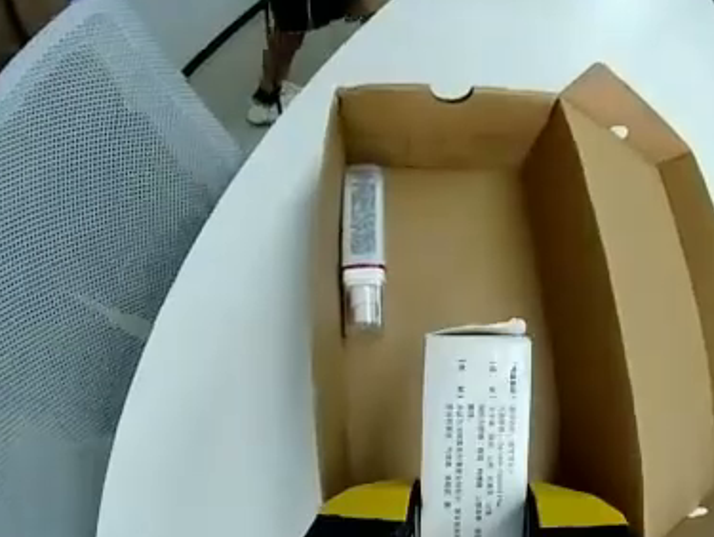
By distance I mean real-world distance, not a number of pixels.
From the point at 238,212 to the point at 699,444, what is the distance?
15.27 inches

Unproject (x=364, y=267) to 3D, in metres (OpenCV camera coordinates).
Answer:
(0.005, -0.001, 0.260)

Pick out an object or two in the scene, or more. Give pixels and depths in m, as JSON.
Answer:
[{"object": "open shoe box", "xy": [633, 292], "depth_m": 0.190}, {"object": "small white tube", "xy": [360, 248], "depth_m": 0.265}, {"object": "white carton", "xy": [476, 501], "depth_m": 0.083}]

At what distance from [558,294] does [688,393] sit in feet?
0.382

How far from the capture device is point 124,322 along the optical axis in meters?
0.312

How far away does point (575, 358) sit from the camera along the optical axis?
0.221 m

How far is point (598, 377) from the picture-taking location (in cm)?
19.3

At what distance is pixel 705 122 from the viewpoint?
338mm

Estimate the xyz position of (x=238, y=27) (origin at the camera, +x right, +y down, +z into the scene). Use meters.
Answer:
(-0.670, -1.174, 1.700)

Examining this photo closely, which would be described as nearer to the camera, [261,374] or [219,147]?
[261,374]

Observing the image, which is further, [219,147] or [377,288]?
[219,147]

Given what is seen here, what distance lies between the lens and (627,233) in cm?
21.1

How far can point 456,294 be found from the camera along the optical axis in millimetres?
274

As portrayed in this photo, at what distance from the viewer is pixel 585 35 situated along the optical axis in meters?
0.401

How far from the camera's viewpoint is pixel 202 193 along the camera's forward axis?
33.6 centimetres

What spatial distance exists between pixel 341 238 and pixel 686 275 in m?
0.270

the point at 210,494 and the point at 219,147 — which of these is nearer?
the point at 210,494

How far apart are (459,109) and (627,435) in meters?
0.230
